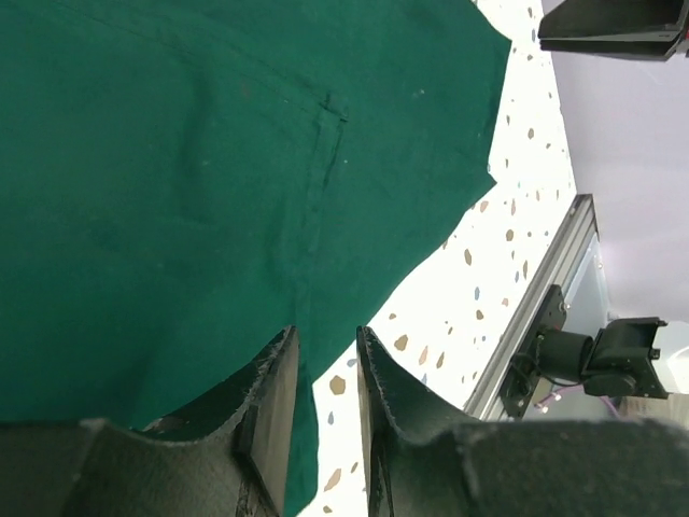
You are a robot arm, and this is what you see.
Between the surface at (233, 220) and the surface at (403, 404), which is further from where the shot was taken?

The surface at (233, 220), I'd say.

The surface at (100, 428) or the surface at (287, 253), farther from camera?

It's the surface at (287, 253).

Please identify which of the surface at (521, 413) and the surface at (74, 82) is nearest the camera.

The surface at (74, 82) is in front.

